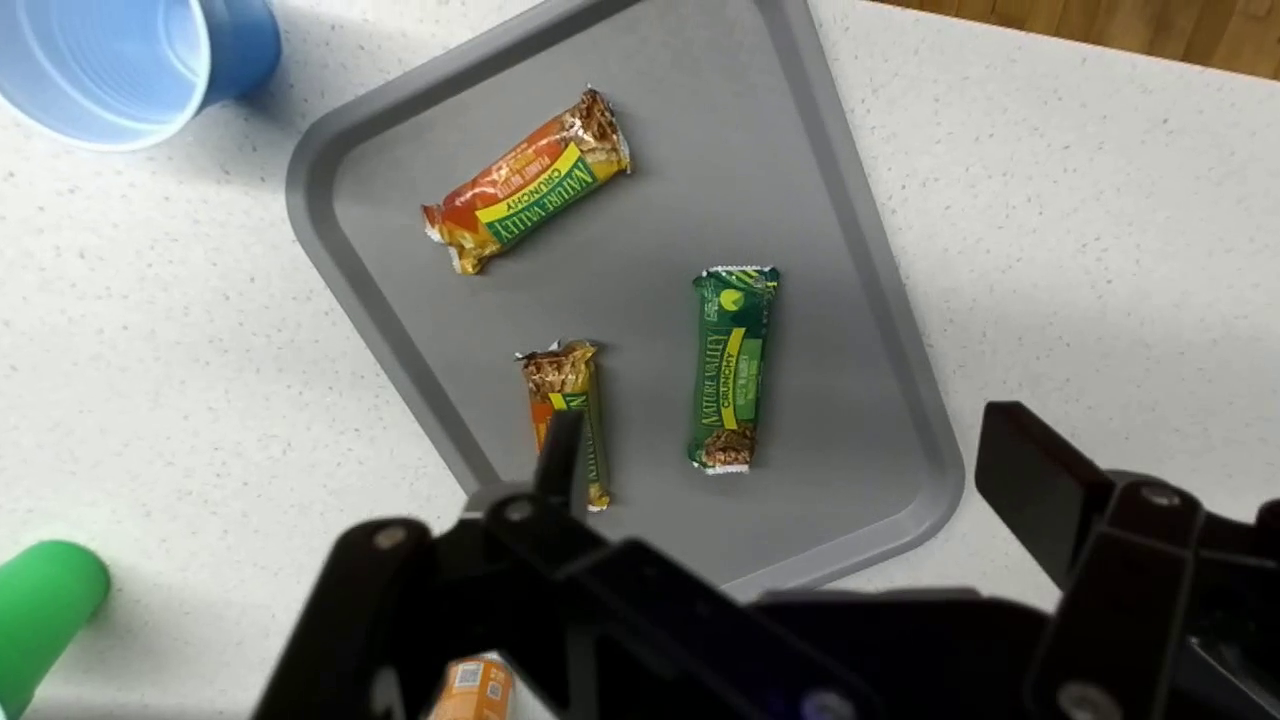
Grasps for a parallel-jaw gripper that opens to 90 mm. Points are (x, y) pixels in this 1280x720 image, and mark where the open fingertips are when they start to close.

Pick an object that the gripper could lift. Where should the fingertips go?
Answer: [[494, 136], [560, 229]]

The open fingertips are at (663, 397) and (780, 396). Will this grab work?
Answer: Yes

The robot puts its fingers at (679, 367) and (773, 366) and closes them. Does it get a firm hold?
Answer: Yes

